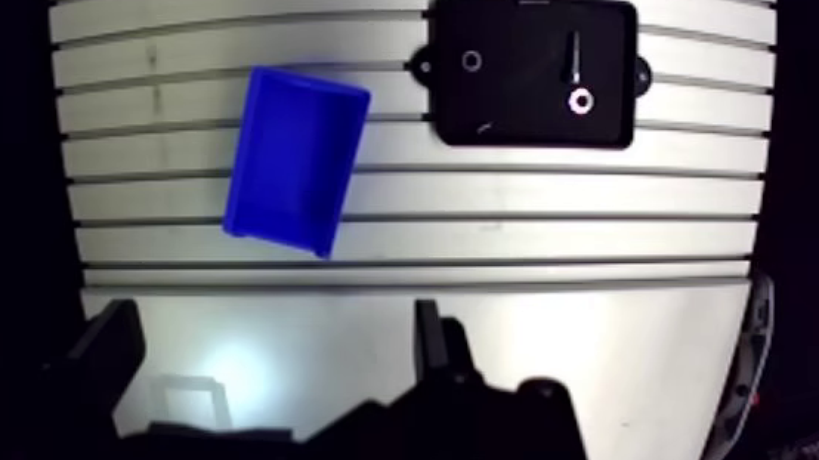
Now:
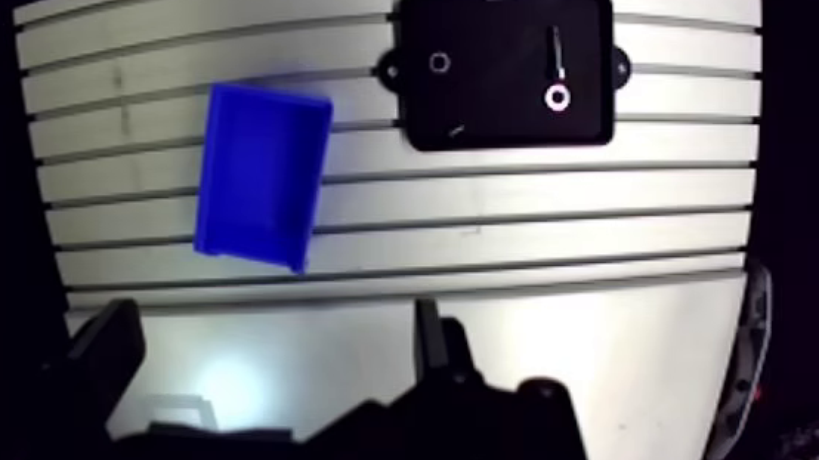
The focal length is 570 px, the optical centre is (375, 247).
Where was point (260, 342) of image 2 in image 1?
[278, 326]
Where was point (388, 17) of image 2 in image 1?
[423, 13]
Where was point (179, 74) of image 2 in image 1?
[215, 57]
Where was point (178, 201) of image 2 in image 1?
[207, 183]
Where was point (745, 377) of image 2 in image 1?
[745, 382]
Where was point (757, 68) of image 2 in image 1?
[769, 84]
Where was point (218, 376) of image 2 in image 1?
[231, 359]
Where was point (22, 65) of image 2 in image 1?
[54, 39]
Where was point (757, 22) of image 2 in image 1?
[772, 41]
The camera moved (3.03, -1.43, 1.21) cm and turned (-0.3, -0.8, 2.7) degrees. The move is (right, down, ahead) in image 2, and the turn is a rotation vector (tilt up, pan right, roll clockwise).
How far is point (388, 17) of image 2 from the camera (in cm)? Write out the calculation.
In image 1: (423, 13)
Lens distortion: too large to triangulate
Estimated depth ≈ 49.3 cm
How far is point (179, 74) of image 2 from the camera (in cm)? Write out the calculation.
In image 1: (215, 57)
Lens distortion: too large to triangulate
Estimated depth ≈ 50.4 cm
